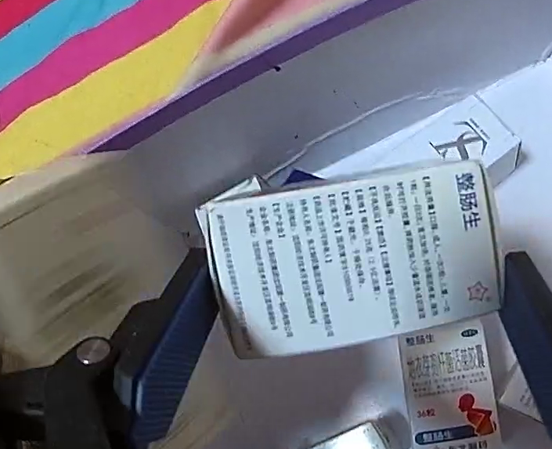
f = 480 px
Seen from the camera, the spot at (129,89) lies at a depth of 23.7 centimeters.
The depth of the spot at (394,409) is 23.3 centimeters.
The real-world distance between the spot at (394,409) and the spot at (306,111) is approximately 16.3 centimeters.
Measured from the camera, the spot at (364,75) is 23.6 centimeters away.
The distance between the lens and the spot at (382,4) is 19.7 centimeters.
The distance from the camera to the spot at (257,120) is 24.1 centimeters.
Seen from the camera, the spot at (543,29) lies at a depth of 23.9 centimeters.
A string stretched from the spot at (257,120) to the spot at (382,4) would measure 8.5 centimeters.
